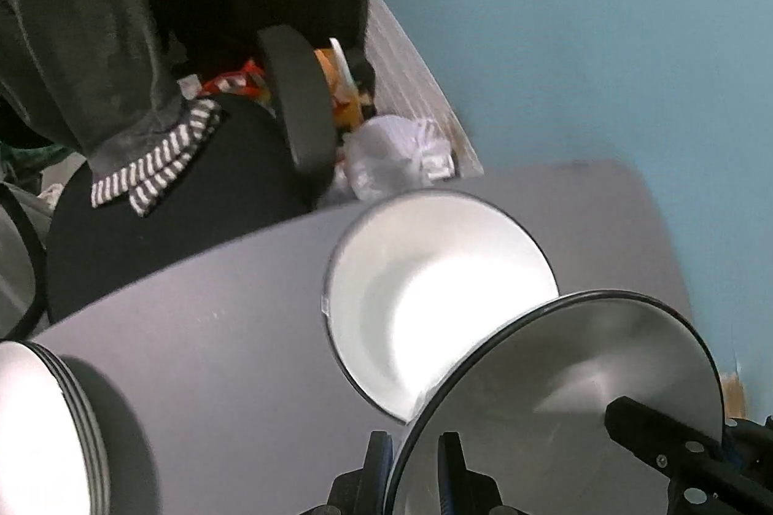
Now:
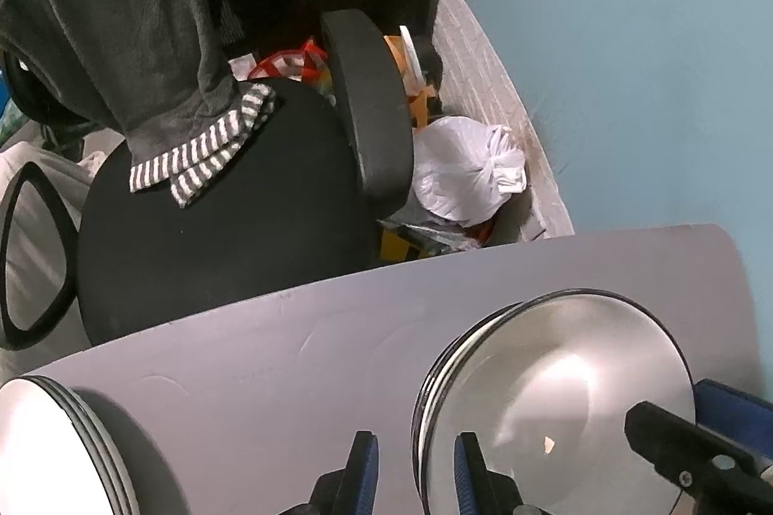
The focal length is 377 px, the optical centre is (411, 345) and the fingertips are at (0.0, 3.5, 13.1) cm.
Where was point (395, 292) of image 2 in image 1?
[320, 232]
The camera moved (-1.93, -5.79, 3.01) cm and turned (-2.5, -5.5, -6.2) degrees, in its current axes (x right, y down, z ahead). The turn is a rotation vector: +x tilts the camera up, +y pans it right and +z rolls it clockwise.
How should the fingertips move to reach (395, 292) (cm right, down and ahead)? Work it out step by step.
Same point in image 1: (320, 232)
Lens distortion: too large to triangulate
Estimated depth ~ 20.2 cm
Right of the camera = (x - centre x) * depth / focal length = (395 - 411) * 20.2 / 377 = -0.9 cm
Down from the camera = (y - centre y) * depth / focal length = (292 - 345) * 20.2 / 377 = -2.8 cm
Offset = (right, down, depth) - fingertips = (-0.9, -2.8, 20.2) - (0.0, 3.5, 13.1) = (-0.9, -6.3, 7.1) cm
Between the fingers? no
